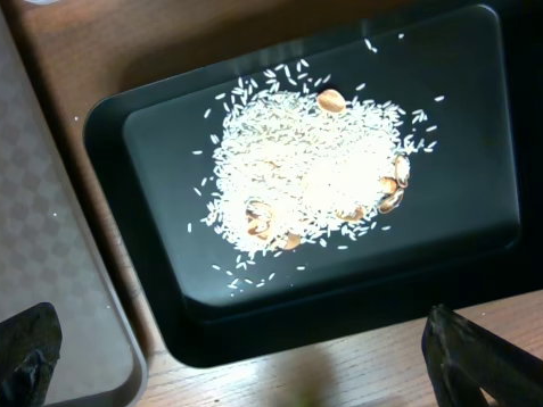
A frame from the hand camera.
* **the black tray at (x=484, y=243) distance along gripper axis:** 0.155 meters
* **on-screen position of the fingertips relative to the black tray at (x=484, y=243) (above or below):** below
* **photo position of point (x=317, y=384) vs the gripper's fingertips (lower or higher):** lower
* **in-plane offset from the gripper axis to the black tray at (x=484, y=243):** 0.175 meters to the right and 0.064 meters down
